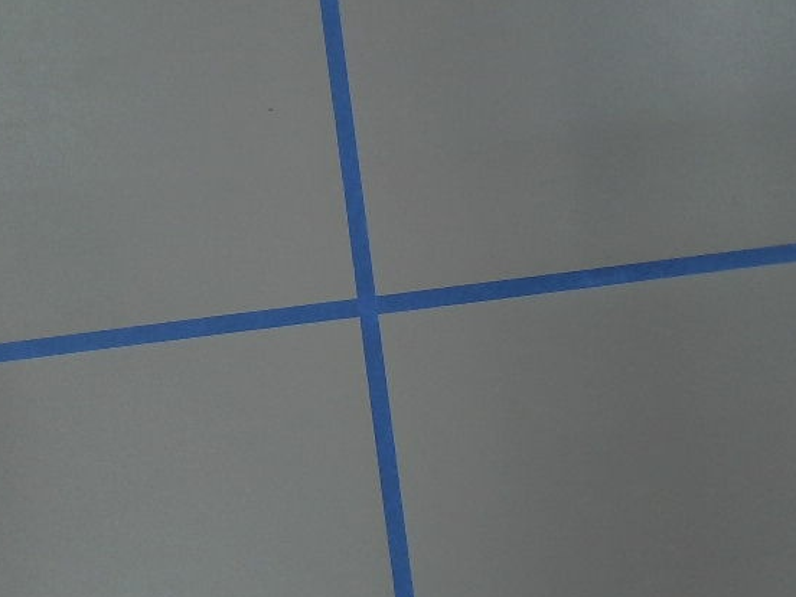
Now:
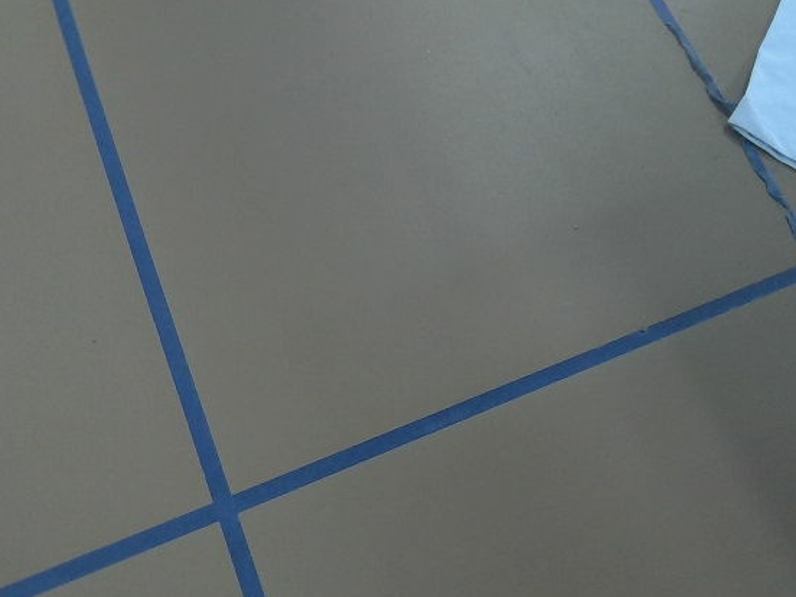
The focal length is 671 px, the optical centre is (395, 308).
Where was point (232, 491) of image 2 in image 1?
[378, 292]
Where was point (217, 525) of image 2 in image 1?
[357, 320]
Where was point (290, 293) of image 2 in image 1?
[478, 104]
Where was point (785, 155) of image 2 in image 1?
out of view
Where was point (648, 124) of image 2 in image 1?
out of view
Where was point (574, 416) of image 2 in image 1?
[744, 309]
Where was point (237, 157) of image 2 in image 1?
out of view
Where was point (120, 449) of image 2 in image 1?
[279, 224]
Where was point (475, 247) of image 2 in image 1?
[692, 98]
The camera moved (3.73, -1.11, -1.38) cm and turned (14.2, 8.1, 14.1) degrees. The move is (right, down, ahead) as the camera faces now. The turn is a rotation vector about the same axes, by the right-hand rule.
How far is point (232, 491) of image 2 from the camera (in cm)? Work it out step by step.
Match in image 1: (378, 292)
Lens distortion: small
Without the rotation = (378, 292) rotated by (-14.2, -8.1, -14.1) degrees = (298, 477)
Disparity in x = 298 - 232 = 66 px
Pixels from centre = 298 - 395 = -97 px
Depth = (focal length × move right - pixels from centre × move ahead) / disparity = (671 × 3.73 - (-97) × (-1.38)) / 66 = (2502.83 - 133.86) / 66 = 2368.97 / 66 = 35.9 cm
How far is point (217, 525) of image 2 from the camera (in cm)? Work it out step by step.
Match in image 1: (357, 320)
Lens distortion: small
Without the rotation = (357, 320) rotated by (-14.2, -8.1, -14.1) degrees = (283, 513)
Disparity in x = 283 - 217 = 66 px
Pixels from centre = 283 - 395 = -112 px
Depth = (focal length × move right - pixels from centre × move ahead) / disparity = (671 × 3.73 - (-112) × (-1.38)) / 66 = (2502.83 - 154.56) / 66 = 2348.27 / 66 = 35.6 cm
